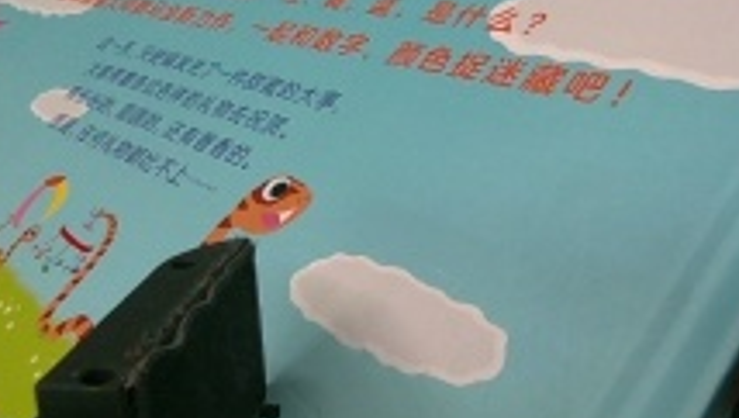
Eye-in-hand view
[INFO] nearer to lens (the point at [70, 174] / the point at [461, 236]): the point at [461, 236]
[INFO] range offset the point at [315, 50] behind the point at [208, 336]: 80 millimetres
[INFO] the point at [391, 39] or the point at [371, 209] in front: the point at [371, 209]
[INFO] d(the point at [208, 336], the point at [74, 229]): 90 millimetres
[INFO] distance from camera to the point at [74, 229]: 160 millimetres
